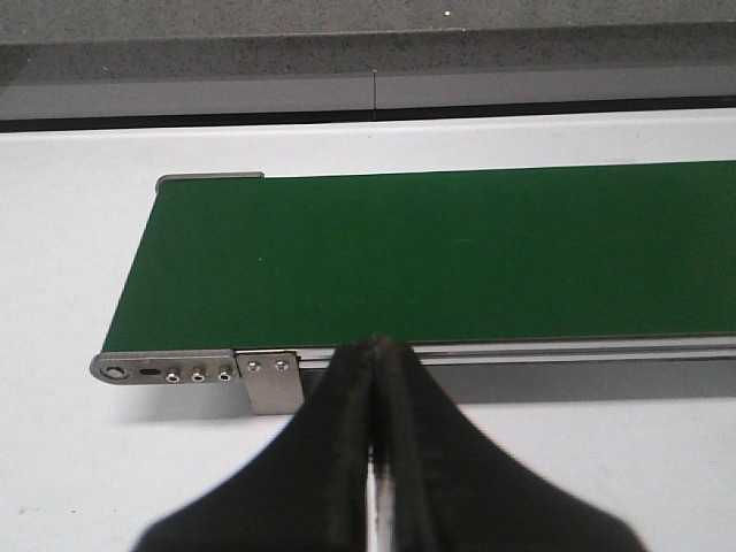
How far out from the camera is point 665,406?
14.18 inches

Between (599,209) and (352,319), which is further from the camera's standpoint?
(599,209)

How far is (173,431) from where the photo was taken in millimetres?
356

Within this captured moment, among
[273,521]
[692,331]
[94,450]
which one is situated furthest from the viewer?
[94,450]

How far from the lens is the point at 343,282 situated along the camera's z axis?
1.136 feet

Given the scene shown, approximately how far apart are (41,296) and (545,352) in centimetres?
36.7

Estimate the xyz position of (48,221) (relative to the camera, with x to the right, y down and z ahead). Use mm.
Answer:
(-275, -25, 488)

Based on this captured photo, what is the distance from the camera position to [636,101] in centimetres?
57.6

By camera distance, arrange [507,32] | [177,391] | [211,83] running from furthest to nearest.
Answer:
[211,83], [507,32], [177,391]

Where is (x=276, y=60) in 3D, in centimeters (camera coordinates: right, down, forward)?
(-8.6, -17.7, 52.6)

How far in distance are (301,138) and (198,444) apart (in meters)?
0.315

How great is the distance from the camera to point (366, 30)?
0.509 meters

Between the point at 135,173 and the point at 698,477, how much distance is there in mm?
500

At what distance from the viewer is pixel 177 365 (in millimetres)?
314

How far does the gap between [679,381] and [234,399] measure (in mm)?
291

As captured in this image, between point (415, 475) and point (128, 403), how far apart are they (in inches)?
13.70

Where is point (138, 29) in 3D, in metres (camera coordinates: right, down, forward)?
(-0.210, -0.202, 0.519)

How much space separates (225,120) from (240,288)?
291 mm

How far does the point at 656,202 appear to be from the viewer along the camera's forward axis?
386 millimetres

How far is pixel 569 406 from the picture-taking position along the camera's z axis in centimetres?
36.2

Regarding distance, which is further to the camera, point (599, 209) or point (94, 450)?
point (599, 209)

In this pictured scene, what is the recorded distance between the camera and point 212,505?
0.064m

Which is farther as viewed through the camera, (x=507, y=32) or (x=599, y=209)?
(x=507, y=32)
